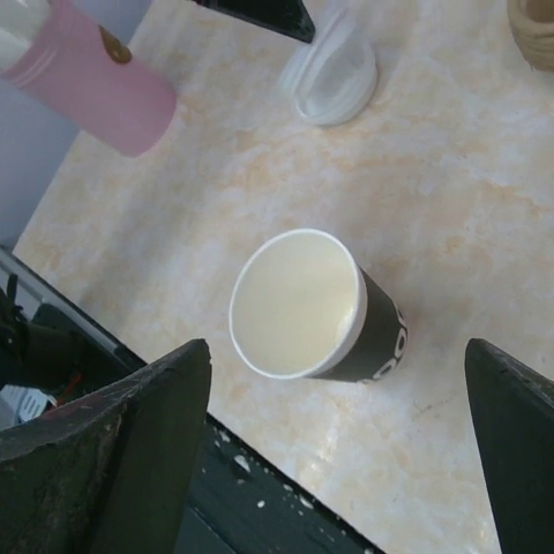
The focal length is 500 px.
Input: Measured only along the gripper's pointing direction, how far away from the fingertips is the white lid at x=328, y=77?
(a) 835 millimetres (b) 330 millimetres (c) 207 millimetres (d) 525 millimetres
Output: b
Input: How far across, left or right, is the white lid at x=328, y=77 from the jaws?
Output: 15 millimetres to the left.
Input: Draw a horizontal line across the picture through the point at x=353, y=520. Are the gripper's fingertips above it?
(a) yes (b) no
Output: a
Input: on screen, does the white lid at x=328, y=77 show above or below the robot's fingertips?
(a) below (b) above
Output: b
